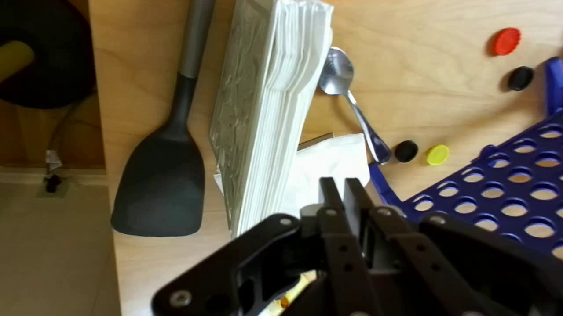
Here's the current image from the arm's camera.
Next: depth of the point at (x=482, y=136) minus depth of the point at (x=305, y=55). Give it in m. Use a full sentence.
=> The camera's distance to the point at (x=482, y=136) is greater than its distance to the point at (x=305, y=55) by 0.300 meters.
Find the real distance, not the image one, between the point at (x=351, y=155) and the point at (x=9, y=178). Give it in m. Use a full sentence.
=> Measured point to point, the point at (x=351, y=155) and the point at (x=9, y=178) are 1.194 meters apart.
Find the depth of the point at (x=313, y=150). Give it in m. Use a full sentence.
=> The point at (x=313, y=150) sits 0.388 meters from the camera.
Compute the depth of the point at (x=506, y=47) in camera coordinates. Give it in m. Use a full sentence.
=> The camera is separated from the point at (x=506, y=47) by 0.391 meters.
